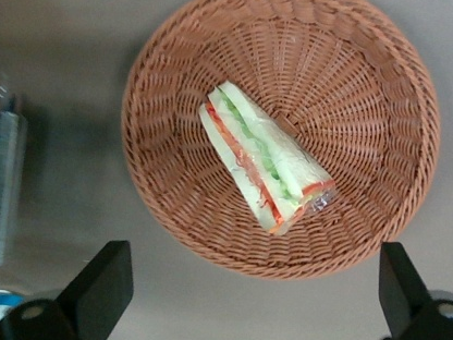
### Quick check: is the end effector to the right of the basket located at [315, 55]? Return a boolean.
false

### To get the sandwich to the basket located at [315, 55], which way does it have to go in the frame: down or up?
up

